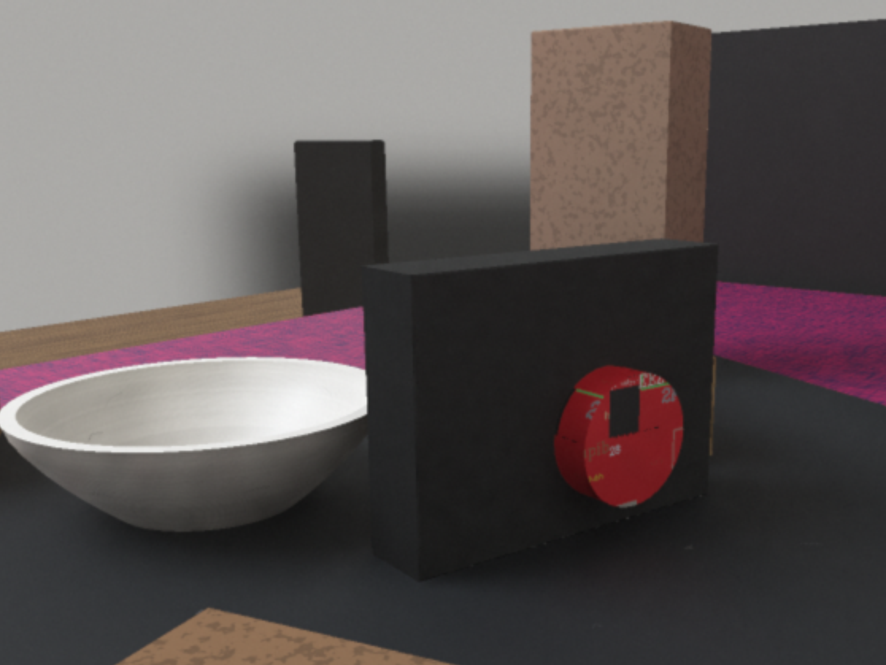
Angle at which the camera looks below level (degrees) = 11
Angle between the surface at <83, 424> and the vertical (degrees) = 40
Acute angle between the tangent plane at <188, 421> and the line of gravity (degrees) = 44
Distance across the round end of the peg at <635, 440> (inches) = 1.5
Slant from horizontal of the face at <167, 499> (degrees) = 47
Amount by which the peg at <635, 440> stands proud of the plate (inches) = 0.5
